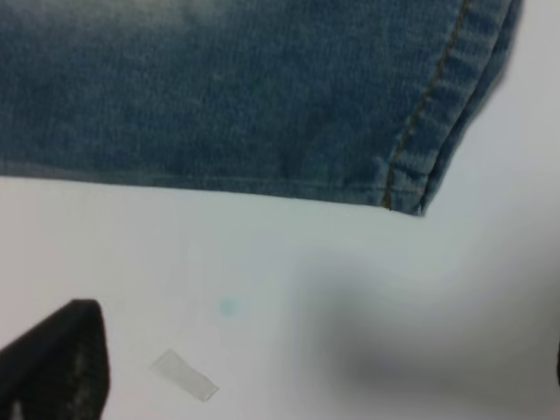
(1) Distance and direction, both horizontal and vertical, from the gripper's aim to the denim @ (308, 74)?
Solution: Move 0.6 centimetres left and 2.9 centimetres up.
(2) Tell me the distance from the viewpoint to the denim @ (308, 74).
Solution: 22.3 centimetres or so.
